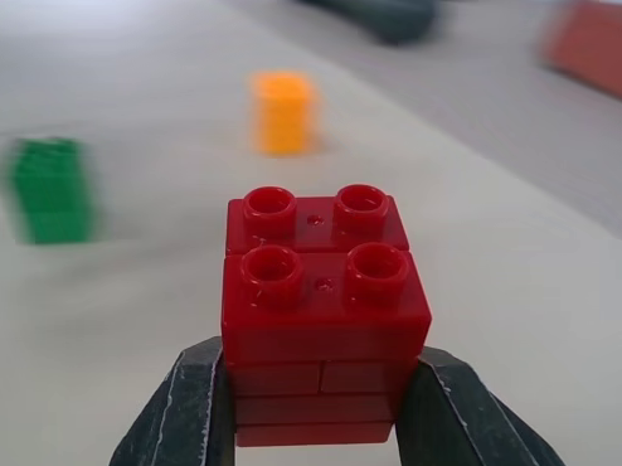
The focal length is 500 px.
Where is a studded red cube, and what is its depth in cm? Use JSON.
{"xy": [320, 312], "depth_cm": 7.5}
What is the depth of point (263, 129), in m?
0.298
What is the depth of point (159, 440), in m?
0.064
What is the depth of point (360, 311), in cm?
7.5
